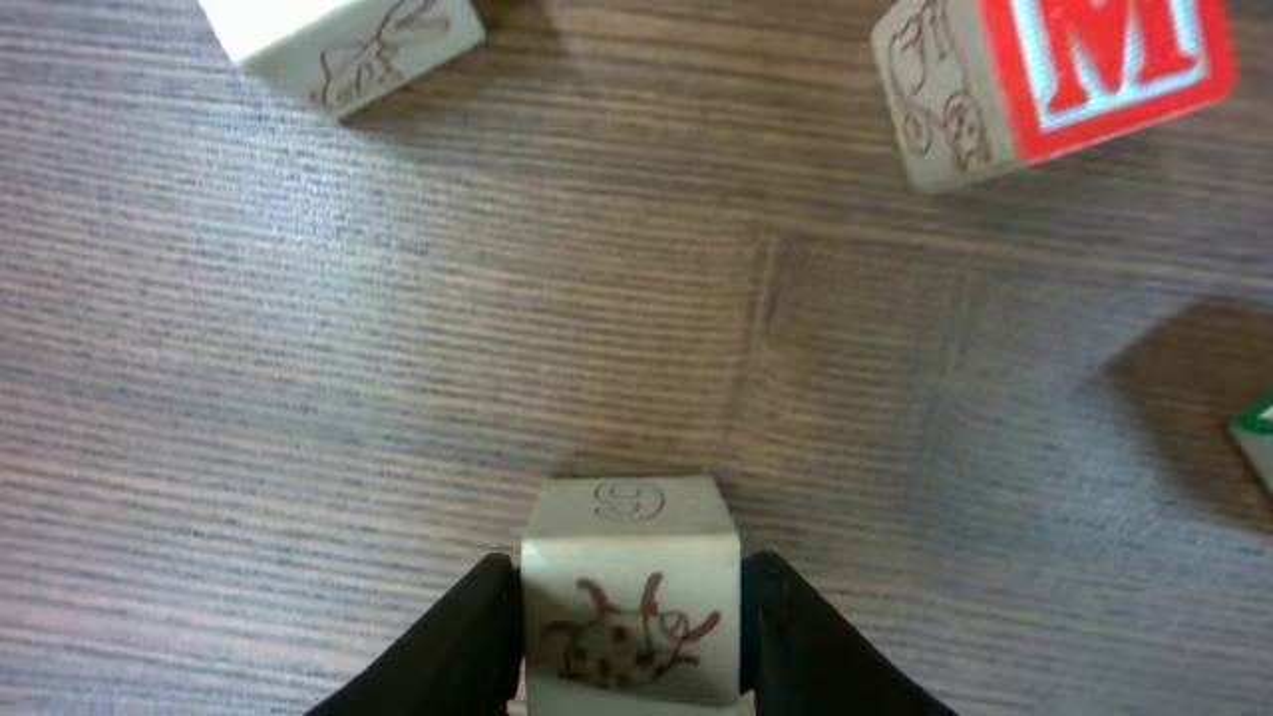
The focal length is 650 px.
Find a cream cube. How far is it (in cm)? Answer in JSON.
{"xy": [339, 50], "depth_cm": 9.0}
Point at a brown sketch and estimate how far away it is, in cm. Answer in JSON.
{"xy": [925, 58], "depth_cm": 9.6}
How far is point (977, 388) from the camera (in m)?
0.119
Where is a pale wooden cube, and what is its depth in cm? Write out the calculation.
Pixel: (629, 545)
Endpoints: (524, 598), (739, 593)
Apparent size = sqrt((739 - 524)^2 + (598 - 593)^2) = 215 px
Physical size ≈ 2.9 cm
Distance from the camera = focal length * physical size / apparent size = 650 * 2.9 / 215 = 8.8 cm
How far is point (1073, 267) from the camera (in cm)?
11.7
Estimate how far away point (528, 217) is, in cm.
11.5
